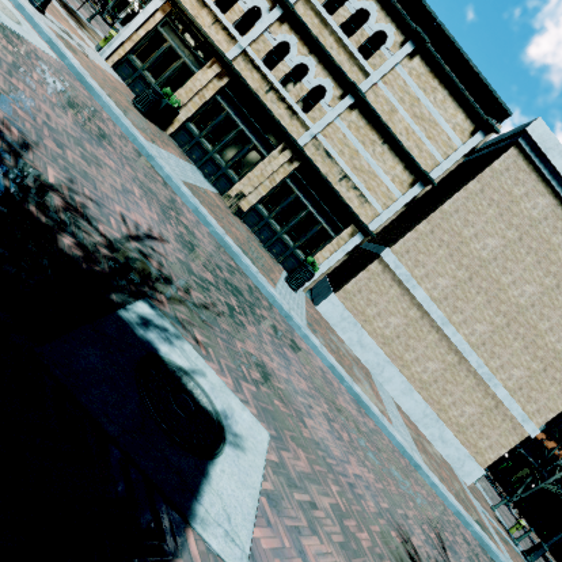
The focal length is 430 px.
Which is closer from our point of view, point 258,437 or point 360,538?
point 258,437

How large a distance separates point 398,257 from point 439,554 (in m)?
10.6

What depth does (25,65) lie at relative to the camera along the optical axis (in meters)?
7.28

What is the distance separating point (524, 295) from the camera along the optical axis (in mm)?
16062

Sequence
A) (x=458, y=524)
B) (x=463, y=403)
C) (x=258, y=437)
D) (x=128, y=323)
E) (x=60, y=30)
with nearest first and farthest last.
(x=128, y=323), (x=258, y=437), (x=458, y=524), (x=60, y=30), (x=463, y=403)

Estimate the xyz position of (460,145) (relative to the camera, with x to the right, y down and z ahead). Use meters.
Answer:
(6.51, -4.91, 15.47)

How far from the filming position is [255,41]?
15.4 meters

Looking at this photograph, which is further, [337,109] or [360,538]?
[337,109]

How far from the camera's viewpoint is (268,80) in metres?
15.6

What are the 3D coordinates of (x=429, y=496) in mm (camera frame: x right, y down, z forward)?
(3451, 4969, 9996)

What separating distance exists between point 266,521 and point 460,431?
1555cm

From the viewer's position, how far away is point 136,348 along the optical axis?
12.7 ft

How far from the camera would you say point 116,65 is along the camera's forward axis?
1593 cm

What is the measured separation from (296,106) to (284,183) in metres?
2.75

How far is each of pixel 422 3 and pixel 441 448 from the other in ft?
53.4

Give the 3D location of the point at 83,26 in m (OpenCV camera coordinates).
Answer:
(-8.22, -10.64, 18.30)

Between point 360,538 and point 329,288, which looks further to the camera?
point 329,288

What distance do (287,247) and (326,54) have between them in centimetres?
696

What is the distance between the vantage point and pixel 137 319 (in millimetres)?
4253

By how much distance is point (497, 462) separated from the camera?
41.5 meters

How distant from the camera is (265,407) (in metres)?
5.41

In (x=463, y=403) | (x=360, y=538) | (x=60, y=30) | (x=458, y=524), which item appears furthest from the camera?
(x=463, y=403)

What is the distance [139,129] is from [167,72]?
5.64 m
